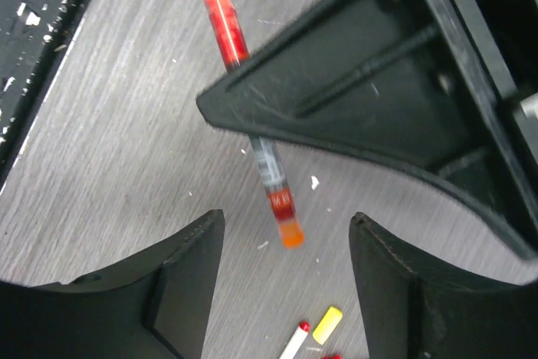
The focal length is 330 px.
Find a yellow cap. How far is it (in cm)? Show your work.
Position in the image: (331, 318)
Edge pixels: (316, 341), (338, 309)
Apparent span = sqrt((338 - 316)**2 + (341 - 309)**2) = 39 px
Physical span ~ 3.3 cm
Distance = focal length * physical span / apparent span = 330 * 3.3 / 39 = 27.9 cm
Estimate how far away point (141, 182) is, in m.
0.230
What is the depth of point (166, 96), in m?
0.225
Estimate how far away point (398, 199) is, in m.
0.294
